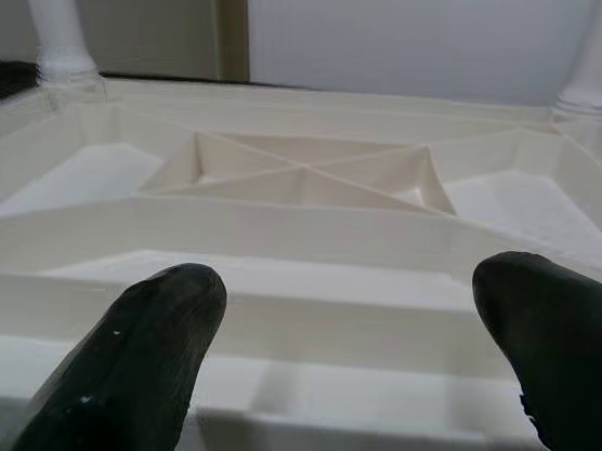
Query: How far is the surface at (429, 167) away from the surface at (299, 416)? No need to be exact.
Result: 191mm
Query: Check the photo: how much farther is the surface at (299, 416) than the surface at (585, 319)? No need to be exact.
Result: 49mm
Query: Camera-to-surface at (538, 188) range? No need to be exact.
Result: 282mm
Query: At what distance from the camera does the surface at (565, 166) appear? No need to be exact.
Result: 286mm
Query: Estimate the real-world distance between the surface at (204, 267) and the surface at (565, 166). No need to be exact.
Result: 276mm
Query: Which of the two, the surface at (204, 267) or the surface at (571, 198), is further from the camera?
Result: The surface at (571, 198)
